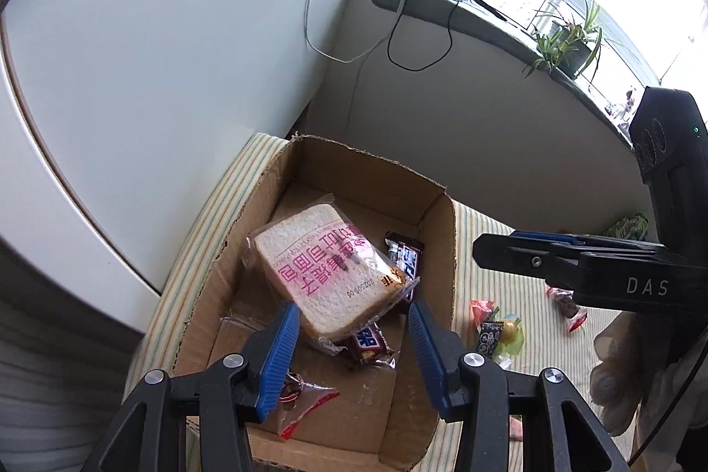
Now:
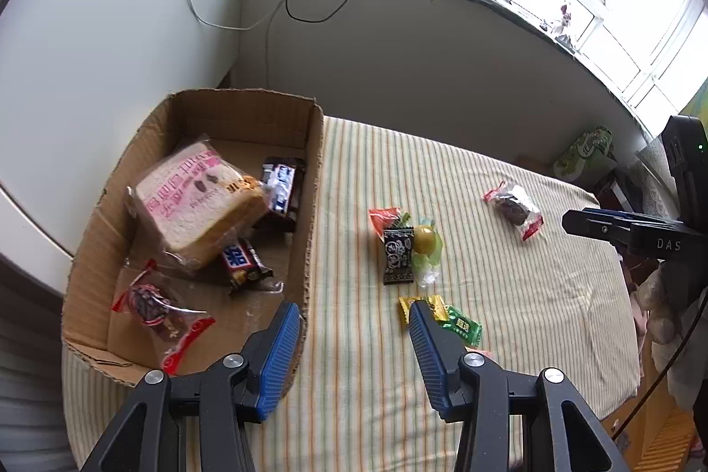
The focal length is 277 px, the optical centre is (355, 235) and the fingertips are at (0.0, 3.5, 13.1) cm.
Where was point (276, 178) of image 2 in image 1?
[403, 260]
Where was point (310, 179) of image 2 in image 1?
[439, 272]
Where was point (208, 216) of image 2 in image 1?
[355, 302]
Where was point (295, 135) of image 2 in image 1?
[413, 212]
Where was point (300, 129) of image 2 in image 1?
[420, 208]
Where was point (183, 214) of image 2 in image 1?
[325, 292]
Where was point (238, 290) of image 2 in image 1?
[361, 367]
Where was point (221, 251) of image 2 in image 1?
[354, 332]
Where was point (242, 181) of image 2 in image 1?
[393, 274]
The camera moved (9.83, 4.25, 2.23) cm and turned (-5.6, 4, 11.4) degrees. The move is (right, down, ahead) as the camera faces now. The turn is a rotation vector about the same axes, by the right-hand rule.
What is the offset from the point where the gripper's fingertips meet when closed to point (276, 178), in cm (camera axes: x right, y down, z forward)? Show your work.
In image 1: (403, 260)
Lens distortion: small
Without the rotation = (403, 260) rotated by (5.6, -4, -11.4) degrees = (385, 225)
Parallax in x = 385 − 276 = 109 px
Pixels from centre = 385 − 355 = 30 px
Depth = (focal length × move right − pixels from centre × move ahead) ÷ parallax = (277 × 9.83 − 30 × 2.23) ÷ 109 = (2722.91 − 66.9) ÷ 109 = 2656.01 ÷ 109 = 24.4 cm
Right of the camera ≈ -7.2 cm
Down from the camera ≈ -5.2 cm
From the fingertips = (right, down, depth) − fingertips = (-7.2, -5.2, 24.4) − (0.0, 3.5, 13.1) = (-7.2, -8.7, 11.3) cm
Between the fingers? no
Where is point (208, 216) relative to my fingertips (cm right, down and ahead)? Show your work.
In image 1: (355, 302)
Lens distortion: too large to triangulate
Depth ≈ 17.4 cm
Right of the camera ≈ -10.2 cm
Down from the camera ≈ -1.3 cm
From the fingertips = (right, down, depth) − fingertips = (-10.2, -1.3, 17.4) − (0.0, 3.5, 13.1) = (-10.2, -4.8, 4.3) cm
Between the fingers? no
